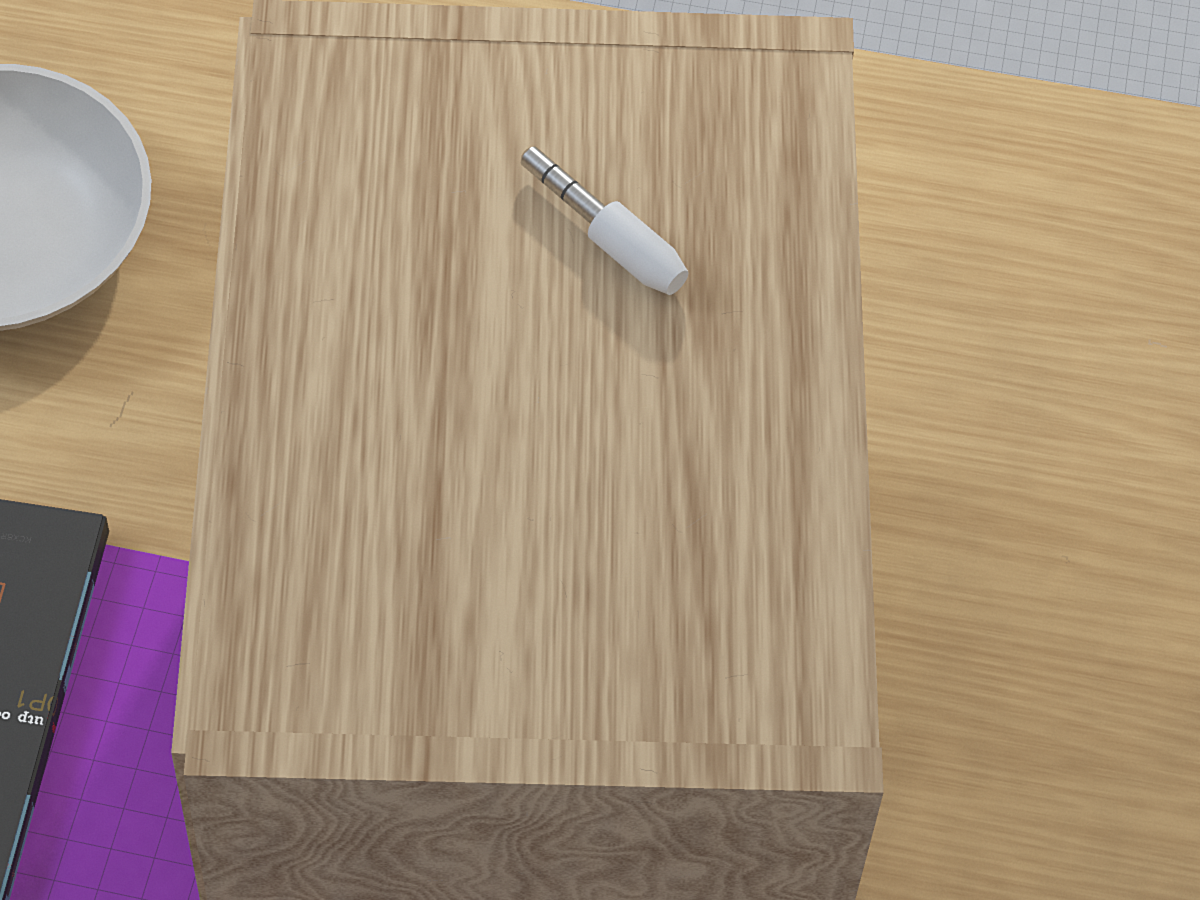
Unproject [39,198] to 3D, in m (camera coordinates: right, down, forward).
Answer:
(-0.199, -0.089, 1.096)

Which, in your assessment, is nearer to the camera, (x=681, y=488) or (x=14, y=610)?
(x=681, y=488)

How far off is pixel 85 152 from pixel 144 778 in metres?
0.243

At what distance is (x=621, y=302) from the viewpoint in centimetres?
81.7

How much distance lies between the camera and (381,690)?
2.476ft

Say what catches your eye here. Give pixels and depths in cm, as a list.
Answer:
- plug [613,228]: 81.5 cm

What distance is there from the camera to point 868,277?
1096mm

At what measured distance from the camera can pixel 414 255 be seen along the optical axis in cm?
82.2

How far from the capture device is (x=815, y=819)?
758 mm

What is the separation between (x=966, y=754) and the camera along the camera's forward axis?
0.999 meters

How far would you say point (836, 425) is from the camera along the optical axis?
2.621 ft

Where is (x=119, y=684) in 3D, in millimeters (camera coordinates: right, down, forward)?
(-156, 76, 1001)

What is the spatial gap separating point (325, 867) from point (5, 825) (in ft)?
0.689

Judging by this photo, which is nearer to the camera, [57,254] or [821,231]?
[821,231]

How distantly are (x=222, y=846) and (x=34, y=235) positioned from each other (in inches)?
14.68

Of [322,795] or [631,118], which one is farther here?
[631,118]

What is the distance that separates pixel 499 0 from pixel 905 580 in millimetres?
282

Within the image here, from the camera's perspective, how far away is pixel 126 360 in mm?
1067
